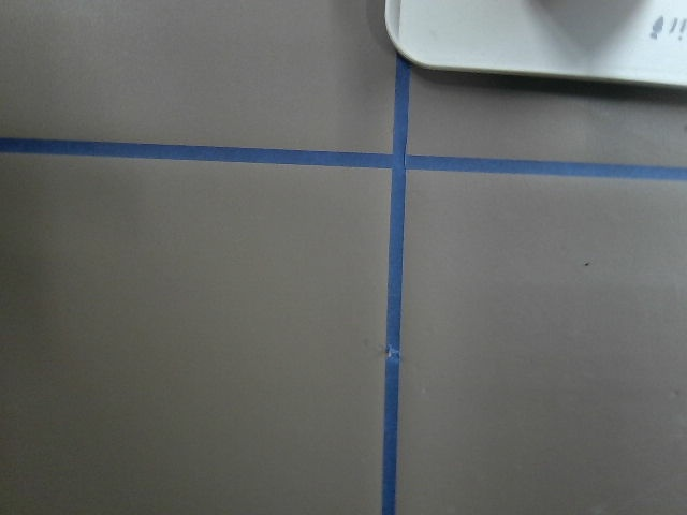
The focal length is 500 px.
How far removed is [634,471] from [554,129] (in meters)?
0.254

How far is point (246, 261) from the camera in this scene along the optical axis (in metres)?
0.344

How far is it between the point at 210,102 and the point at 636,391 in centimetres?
36.3

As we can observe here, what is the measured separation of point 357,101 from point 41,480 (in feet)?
1.115

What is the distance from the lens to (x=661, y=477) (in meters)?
0.361

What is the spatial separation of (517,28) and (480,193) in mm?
117

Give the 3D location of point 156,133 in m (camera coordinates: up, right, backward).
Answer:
(0.086, -0.128, -0.339)

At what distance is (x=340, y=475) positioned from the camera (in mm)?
351

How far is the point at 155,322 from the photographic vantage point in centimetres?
34.2

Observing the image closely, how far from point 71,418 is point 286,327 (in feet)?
0.522

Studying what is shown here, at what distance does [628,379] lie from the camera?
35.9cm

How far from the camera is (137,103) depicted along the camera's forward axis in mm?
338

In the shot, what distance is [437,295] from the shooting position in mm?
350

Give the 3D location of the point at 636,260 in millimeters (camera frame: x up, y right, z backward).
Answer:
(0, 209, -357)

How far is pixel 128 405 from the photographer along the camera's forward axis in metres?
0.343

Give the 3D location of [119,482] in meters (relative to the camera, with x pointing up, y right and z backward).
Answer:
(-0.153, -0.155, -0.344)

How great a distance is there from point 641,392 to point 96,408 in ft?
1.263

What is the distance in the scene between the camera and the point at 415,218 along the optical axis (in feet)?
1.143
